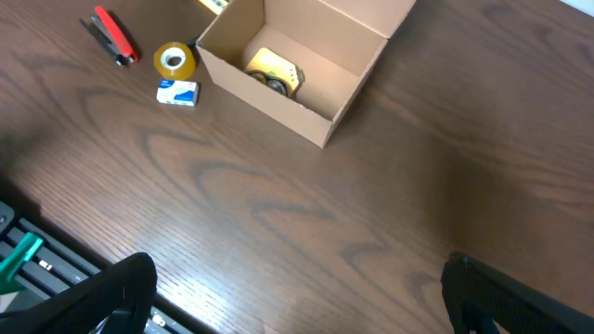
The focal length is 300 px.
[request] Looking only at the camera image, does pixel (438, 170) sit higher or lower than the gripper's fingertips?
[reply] higher
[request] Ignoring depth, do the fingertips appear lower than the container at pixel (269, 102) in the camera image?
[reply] yes
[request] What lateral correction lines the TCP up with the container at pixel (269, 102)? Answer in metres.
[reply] 0.034m to the left
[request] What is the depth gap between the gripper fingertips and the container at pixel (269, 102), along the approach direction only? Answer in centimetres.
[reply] 31.5cm
